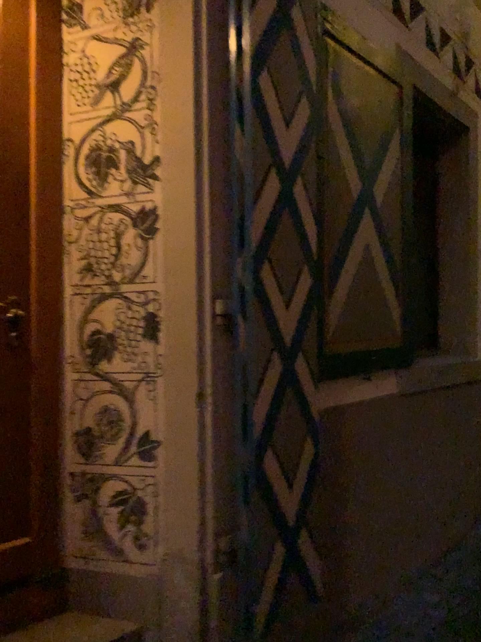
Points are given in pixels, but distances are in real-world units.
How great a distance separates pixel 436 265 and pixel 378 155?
4.57ft

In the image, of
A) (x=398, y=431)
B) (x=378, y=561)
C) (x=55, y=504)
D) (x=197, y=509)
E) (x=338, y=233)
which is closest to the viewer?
(x=197, y=509)

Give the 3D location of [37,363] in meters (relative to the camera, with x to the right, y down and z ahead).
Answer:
(-0.70, 0.17, 1.85)

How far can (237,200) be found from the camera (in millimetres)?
1680

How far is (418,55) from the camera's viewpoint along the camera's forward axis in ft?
9.66

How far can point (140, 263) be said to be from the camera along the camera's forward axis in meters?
1.82

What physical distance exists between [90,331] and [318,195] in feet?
3.27

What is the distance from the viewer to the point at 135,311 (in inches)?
71.7

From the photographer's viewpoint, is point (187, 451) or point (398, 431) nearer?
point (187, 451)

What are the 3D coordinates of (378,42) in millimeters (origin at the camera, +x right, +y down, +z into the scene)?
(679, -1325, 2594)

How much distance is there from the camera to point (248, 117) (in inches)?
65.3

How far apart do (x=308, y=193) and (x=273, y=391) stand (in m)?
0.73

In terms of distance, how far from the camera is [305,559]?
1.87 m

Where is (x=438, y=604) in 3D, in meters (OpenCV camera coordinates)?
(0.94, 1.37, 2.50)

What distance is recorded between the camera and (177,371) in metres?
1.72

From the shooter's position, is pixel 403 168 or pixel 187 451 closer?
pixel 187 451

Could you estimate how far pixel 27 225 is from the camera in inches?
72.4

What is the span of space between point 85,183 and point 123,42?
0.50m

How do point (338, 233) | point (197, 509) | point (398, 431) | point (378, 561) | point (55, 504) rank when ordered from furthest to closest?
point (398, 431) > point (378, 561) > point (338, 233) > point (55, 504) > point (197, 509)

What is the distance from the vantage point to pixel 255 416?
167 centimetres

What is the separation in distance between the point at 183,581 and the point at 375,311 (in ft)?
4.60

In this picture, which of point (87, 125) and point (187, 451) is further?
point (87, 125)

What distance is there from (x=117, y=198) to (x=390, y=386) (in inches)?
61.2
